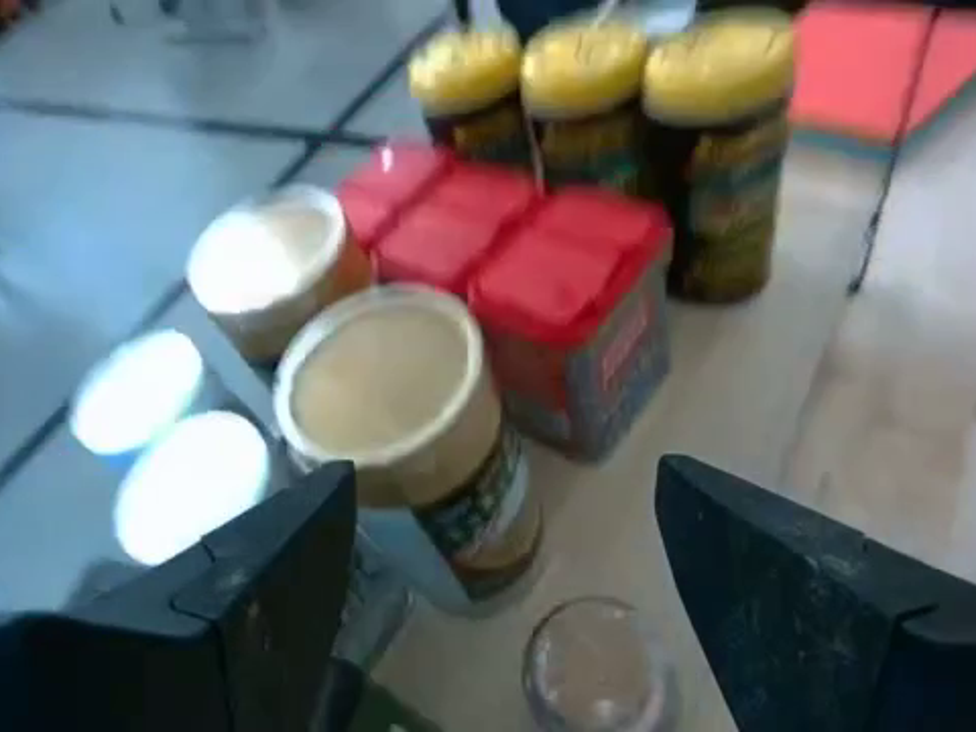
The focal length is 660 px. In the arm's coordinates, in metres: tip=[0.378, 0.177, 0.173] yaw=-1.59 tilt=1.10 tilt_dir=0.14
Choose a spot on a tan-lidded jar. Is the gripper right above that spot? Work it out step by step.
Tan-lidded jar: at (391, 407)
Spot straight below the gripper: (570, 646)
Gap right in the image: about -0.031 m
Gap up in the image: about 0.043 m
Image right, in the arm's axes = (cos(yaw), sin(yaw)) = (cos(-1.59), sin(-1.59)) = (-0.019, -1.000)
Image up, in the arm's axes = (-sin(yaw), cos(yaw)) = (1.000, -0.019)
Move = gap right * image right + gap up * image up = -0.031 * (-0.019, -1.000) + 0.043 * (1.000, -0.019) = (0.044, 0.030) m
Target = tip + move = (0.378, 0.177) + (0.044, 0.030) = (0.422, 0.207) m
Distance to move = sqrt(0.044^2 + 0.030^2) = 0.053 m
Lined up (within 0.02 m)? 0.053 >= 0.02, so no
